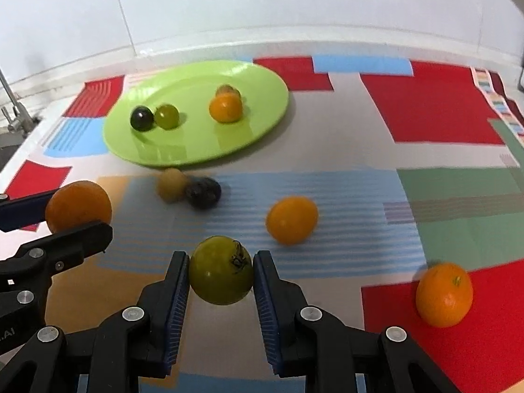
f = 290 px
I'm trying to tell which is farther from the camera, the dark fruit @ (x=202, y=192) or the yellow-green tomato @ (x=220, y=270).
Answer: The dark fruit
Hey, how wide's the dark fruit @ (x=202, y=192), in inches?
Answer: 1.1 inches
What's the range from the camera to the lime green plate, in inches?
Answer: 14.7 inches
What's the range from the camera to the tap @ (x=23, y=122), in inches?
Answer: 16.4 inches
